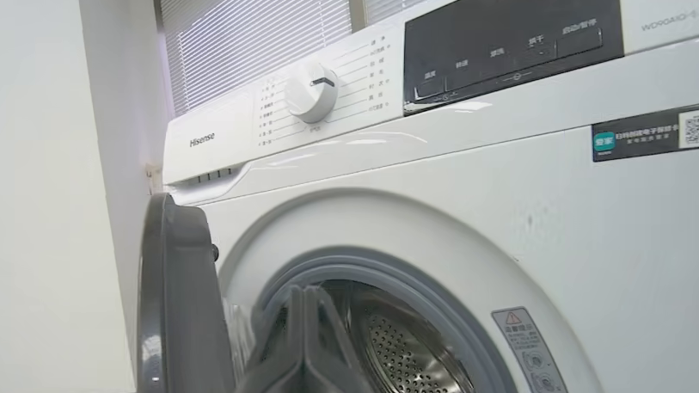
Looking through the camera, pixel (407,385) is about 18.3in away.
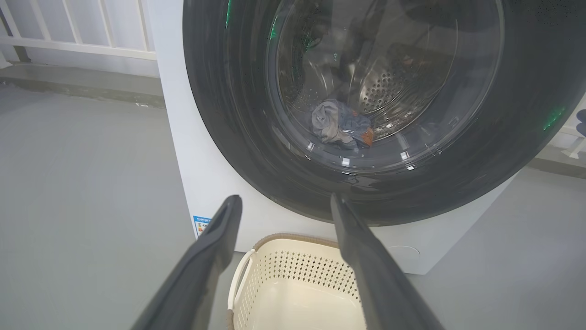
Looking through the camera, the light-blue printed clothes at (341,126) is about 16.0in away.
